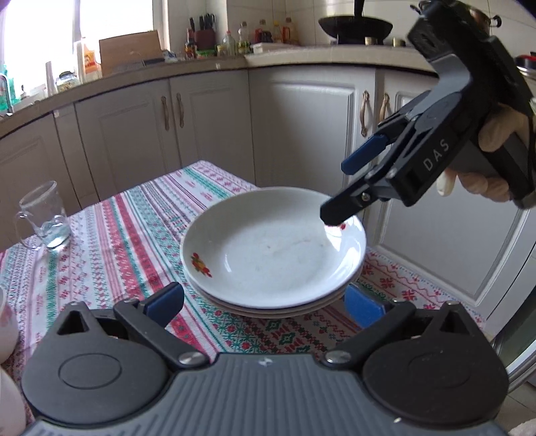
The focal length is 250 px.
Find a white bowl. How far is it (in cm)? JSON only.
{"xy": [261, 249], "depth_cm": 26.6}
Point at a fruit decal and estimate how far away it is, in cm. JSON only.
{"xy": [198, 264], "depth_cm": 22.5}
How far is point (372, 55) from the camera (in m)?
0.500
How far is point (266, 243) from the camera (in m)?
0.271
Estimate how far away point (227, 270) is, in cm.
24.5
